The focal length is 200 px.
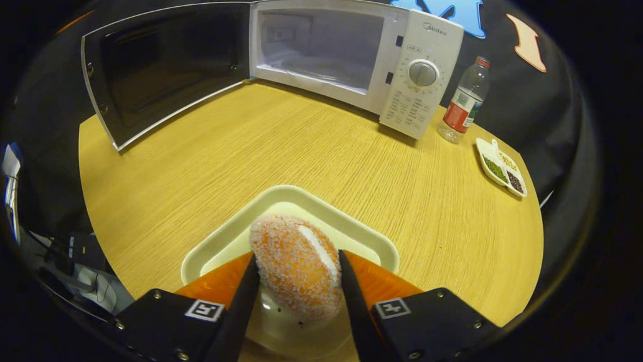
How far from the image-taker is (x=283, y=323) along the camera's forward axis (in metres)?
0.118

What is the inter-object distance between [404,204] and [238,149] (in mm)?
225

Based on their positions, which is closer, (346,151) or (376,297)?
(376,297)

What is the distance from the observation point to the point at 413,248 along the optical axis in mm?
185

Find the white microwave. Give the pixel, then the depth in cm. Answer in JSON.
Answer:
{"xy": [427, 50], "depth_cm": 18.2}

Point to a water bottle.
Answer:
(463, 107)

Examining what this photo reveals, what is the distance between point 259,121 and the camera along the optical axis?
29.5 cm

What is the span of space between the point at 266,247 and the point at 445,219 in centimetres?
21.5

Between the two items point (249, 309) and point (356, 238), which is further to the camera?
point (356, 238)

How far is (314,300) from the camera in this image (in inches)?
4.13

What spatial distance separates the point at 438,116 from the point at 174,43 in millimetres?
595

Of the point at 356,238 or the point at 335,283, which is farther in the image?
the point at 356,238

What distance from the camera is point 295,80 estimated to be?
0.348m

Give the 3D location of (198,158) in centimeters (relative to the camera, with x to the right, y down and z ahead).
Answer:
(-15.9, -3.2, 22.3)

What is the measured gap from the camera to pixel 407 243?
7.37 inches

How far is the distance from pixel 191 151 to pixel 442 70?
36.9cm

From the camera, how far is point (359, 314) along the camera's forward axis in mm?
78

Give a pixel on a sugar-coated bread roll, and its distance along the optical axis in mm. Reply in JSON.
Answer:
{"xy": [293, 243], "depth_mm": 124}

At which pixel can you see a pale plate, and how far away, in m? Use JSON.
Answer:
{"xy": [212, 246], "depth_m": 0.150}

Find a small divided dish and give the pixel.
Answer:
(500, 166)

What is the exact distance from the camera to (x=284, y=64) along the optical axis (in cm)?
37.7

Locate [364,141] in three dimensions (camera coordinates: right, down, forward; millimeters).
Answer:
(67, -67, 297)
